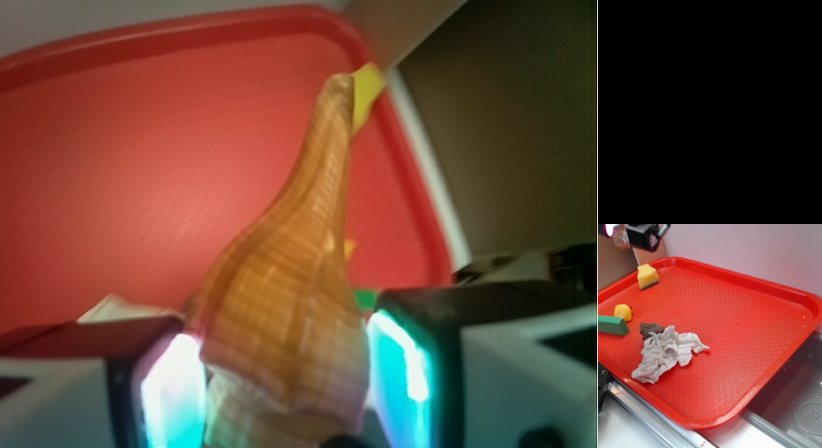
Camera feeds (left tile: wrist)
Measured in 3D, the distance from the red tray seen at (x=141, y=169) to the point at (x=182, y=217) is 4.3 centimeters.
From the camera's viewpoint, the closer of the point at (x=462, y=194) and the red tray seen at (x=141, y=169) is the red tray seen at (x=141, y=169).
From the lens, the point at (x=201, y=93) is about 22.8 centimeters away.
In camera coordinates, the point at (x=127, y=97) has a depth of 21.1 centimeters.
